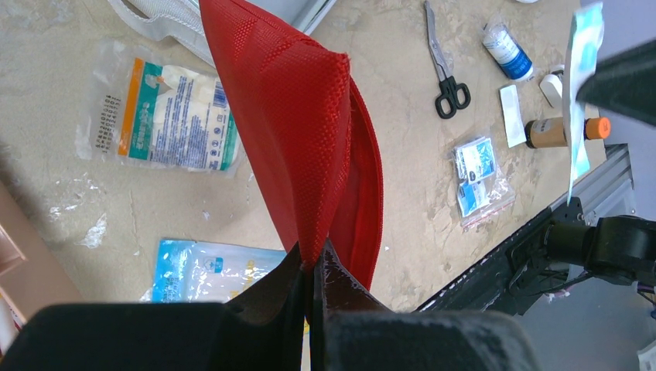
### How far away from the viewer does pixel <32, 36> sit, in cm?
24.3

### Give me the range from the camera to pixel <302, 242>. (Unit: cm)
10.4

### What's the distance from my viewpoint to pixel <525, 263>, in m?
0.512

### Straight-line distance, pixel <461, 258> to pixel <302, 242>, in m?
0.415

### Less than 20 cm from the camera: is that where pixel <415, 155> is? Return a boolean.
false

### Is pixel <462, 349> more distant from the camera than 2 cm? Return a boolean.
true

